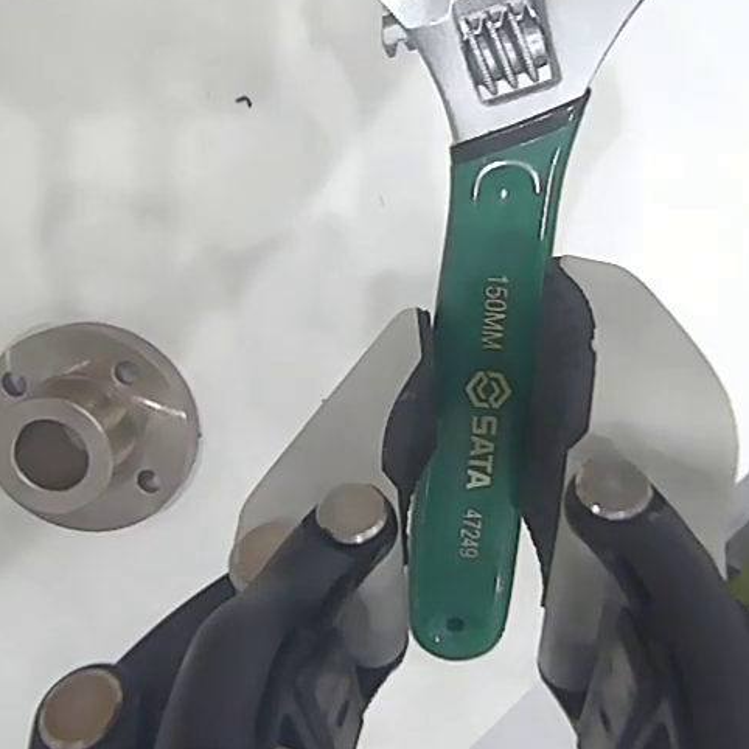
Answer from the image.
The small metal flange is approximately 2.3 inches in width.
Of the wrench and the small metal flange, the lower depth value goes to the wrench.
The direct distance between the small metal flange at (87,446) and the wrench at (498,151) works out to 5.3 inches.
